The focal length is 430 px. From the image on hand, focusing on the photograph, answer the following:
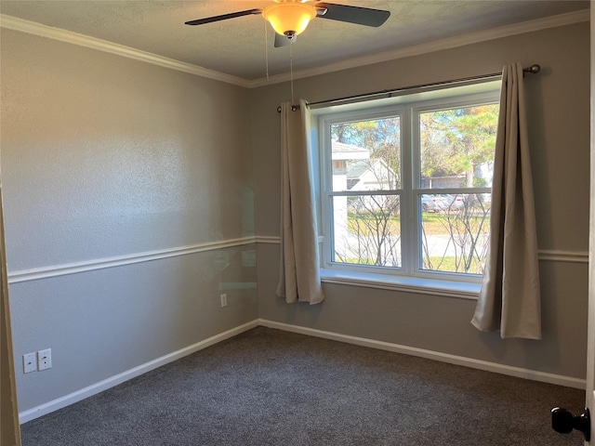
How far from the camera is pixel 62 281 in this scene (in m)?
2.68

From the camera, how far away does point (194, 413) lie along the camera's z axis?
8.39 ft

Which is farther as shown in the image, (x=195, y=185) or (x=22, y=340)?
(x=195, y=185)

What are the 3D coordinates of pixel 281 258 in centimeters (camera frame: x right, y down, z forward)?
(-15, 32, 384)

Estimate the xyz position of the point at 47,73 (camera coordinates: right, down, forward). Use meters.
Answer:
(-1.52, -0.91, 2.59)

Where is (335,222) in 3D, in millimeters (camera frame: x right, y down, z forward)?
(351, -4, 3963)

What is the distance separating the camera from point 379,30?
277cm

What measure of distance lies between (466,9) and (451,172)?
47.4 inches

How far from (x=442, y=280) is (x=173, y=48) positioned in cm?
266

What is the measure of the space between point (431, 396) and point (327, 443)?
0.83 m

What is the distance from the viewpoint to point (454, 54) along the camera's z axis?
3.02 m

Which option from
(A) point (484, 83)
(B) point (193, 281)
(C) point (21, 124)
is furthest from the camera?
(B) point (193, 281)

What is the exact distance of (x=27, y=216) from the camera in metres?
2.51

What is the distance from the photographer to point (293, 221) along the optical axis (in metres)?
3.71

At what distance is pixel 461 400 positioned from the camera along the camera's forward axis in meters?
2.62

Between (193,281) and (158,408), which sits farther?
(193,281)

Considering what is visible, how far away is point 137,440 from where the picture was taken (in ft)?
7.55

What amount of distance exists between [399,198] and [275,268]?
4.30ft

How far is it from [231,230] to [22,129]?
5.97ft

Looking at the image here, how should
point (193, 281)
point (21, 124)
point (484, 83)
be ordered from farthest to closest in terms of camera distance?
point (193, 281)
point (484, 83)
point (21, 124)

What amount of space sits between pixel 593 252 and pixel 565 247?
217 centimetres

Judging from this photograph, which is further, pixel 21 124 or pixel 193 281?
pixel 193 281

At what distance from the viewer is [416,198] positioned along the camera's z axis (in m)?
3.47
